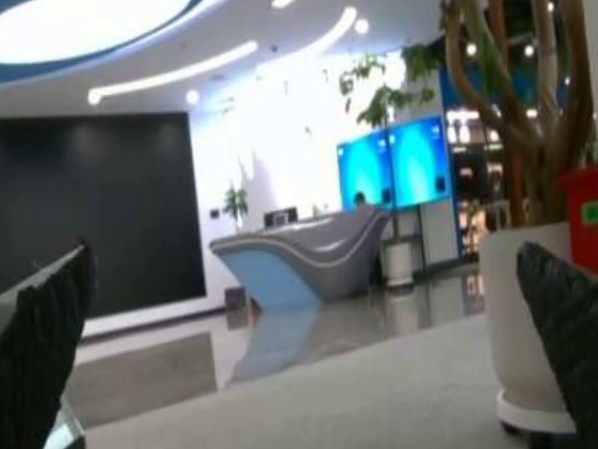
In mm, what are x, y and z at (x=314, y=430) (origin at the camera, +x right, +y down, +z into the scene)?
(61, 611, 2025)

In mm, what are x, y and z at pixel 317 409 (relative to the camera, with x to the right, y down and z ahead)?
(78, 619, 2296)

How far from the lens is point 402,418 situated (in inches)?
79.03

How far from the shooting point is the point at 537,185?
1628 millimetres

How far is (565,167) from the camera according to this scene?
1601 millimetres

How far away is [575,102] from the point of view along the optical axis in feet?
5.02

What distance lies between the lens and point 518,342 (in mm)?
1485

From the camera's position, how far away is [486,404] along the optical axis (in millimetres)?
2023

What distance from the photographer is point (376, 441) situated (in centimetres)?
182.9

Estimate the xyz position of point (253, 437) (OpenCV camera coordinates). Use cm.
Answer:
(-18.6, 64.5, 204.8)

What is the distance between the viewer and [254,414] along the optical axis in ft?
7.76

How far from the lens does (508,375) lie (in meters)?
1.55
